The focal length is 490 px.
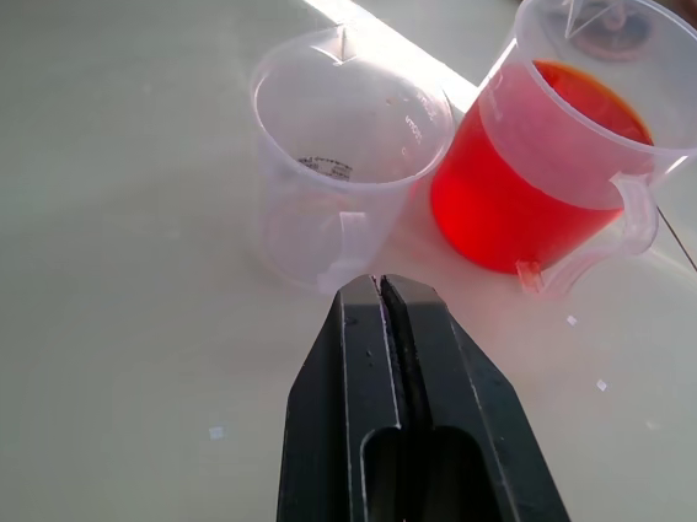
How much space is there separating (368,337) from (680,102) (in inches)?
8.45

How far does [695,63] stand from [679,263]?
0.130m

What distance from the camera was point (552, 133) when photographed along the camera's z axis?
18.6 cm

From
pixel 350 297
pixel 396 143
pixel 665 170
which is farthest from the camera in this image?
pixel 396 143

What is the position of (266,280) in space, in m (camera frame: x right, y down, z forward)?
(-0.038, 0.009, 0.226)

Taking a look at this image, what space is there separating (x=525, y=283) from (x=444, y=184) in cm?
6.3

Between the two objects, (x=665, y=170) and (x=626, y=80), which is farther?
(x=626, y=80)

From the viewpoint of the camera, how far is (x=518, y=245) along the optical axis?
22.9 cm

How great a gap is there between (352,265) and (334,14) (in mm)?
213

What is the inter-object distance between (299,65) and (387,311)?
14.3 centimetres

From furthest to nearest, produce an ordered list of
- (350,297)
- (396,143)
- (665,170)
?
(396,143) → (665,170) → (350,297)

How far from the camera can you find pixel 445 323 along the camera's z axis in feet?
0.237

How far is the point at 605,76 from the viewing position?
230 millimetres

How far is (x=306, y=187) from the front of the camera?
172 mm

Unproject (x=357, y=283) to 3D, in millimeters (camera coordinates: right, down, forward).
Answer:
(2, 4, 83)

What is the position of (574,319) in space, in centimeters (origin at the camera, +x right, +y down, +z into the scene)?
(11.7, 3.1, 25.5)

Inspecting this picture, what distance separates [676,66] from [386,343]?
0.716 ft

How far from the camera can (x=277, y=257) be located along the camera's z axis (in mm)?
226

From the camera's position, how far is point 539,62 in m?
0.221

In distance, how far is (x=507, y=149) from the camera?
206 millimetres

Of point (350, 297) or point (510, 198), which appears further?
point (510, 198)

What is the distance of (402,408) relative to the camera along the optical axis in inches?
2.44

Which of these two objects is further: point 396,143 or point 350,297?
point 396,143
